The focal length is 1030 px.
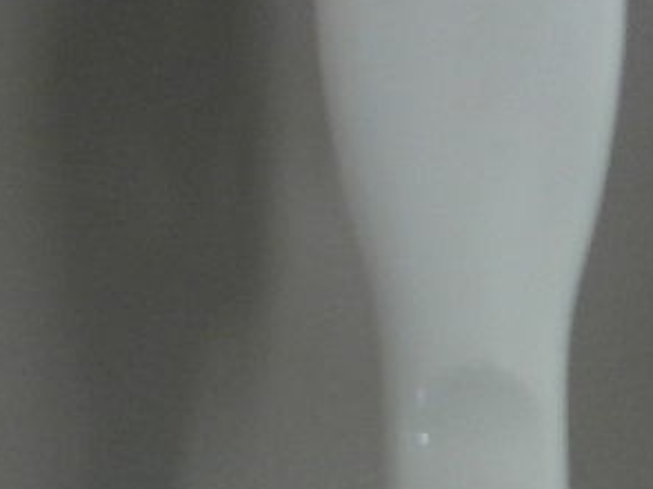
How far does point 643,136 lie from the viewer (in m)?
0.280

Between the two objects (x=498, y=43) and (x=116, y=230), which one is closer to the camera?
(x=498, y=43)

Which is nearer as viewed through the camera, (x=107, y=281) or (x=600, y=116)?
(x=600, y=116)

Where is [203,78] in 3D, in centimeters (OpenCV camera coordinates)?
(-3.2, -4.4, 27.1)

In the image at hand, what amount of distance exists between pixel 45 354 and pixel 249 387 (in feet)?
0.185

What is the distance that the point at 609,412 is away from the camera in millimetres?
299

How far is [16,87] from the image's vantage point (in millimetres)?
269

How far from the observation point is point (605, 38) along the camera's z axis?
0.133 meters

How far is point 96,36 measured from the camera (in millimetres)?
267

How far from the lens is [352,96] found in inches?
5.29

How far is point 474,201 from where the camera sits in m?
0.129

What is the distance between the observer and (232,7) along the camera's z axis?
10.48 inches

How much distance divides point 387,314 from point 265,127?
0.146 meters

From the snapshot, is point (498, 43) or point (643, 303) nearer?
point (498, 43)

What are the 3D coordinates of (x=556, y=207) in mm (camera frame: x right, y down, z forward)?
(30, -5, 132)

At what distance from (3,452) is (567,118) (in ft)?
0.710

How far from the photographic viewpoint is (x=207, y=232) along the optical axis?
281 millimetres

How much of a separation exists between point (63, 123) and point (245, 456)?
0.106 m

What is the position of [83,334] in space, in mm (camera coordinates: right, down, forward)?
(-66, 24, 287)

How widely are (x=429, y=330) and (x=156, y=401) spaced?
0.174m

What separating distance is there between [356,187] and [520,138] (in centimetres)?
2.3
